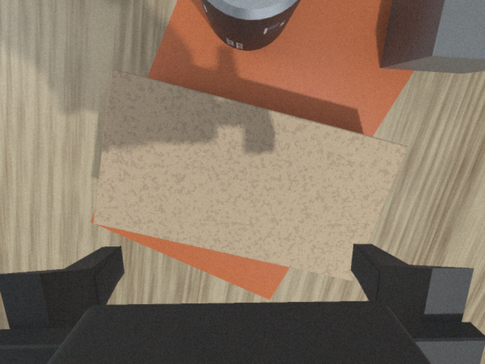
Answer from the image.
Q1. Depth reading at the point at (161, 132)?
A1. 20.2 centimeters

Q2. Does the box at (238, 176) lie beyond 10 centimeters of the camera? Reply YES or NO.
A2. YES

Q3. From this vantage point, how far off is the point at (19, 270)?
A3. 32.4 centimeters

Q4. Compared with the block at (436, 36), is the point at (426, 227) farther from the camera? Reply YES or NO.
A4. YES

Q5. distance from the box at (238, 176) to the block at (436, 36)?
A5. 16.3 centimeters

Q6. Does the gap between the lens and the point at (459, 233) exceed 80 centimeters? Reply YES or NO.
A6. NO

